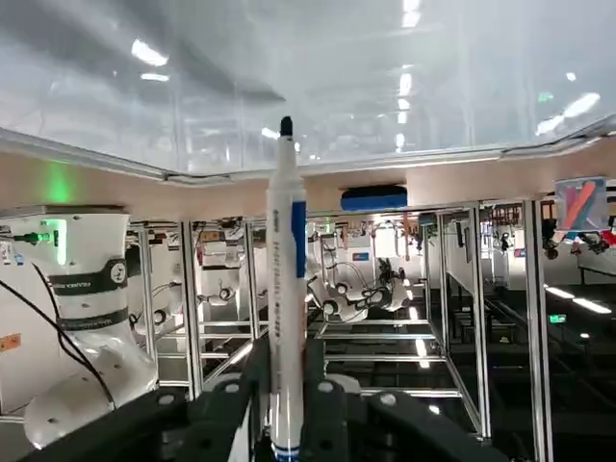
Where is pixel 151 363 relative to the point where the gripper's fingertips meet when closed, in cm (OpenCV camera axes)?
(-30.6, 20.2, 58.2)

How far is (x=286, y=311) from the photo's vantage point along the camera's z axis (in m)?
0.135

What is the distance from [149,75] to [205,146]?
9.1cm

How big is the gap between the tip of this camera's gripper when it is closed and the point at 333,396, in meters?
0.055

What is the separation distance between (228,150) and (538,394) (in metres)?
1.272

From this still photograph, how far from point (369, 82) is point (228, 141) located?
0.095 metres

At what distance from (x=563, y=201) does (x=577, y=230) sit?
61 mm

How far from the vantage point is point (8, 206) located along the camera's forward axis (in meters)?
0.549

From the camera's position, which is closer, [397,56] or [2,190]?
[397,56]

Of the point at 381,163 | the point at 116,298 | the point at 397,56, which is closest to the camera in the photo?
the point at 397,56

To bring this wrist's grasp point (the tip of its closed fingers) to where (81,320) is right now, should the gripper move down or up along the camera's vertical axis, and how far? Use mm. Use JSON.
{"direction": "down", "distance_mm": 92}

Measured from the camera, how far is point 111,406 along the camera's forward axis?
23.73 inches

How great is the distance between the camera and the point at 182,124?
0.528 feet

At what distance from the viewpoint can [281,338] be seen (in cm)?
13.6

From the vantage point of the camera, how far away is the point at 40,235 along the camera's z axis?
0.606 metres

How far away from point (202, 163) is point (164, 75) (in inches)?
5.29

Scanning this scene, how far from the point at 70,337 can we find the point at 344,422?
0.687 metres

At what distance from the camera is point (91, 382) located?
605mm

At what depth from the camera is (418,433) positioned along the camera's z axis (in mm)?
88

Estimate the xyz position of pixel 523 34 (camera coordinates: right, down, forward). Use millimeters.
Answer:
(57, -54, 98)

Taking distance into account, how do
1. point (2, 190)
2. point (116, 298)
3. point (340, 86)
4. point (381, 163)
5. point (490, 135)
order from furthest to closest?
point (116, 298) → point (2, 190) → point (381, 163) → point (490, 135) → point (340, 86)

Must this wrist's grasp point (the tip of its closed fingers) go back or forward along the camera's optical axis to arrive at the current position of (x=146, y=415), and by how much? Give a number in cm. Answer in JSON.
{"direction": "back", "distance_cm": 6.1}

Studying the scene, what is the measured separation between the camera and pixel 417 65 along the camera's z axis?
4.52 inches

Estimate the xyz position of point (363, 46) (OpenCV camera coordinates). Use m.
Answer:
(0.014, -0.051, 0.100)

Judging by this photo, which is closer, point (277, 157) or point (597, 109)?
point (277, 157)

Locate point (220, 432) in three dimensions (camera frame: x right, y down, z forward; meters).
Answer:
(-0.019, 0.043, 0.081)

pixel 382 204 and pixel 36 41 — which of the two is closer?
pixel 36 41
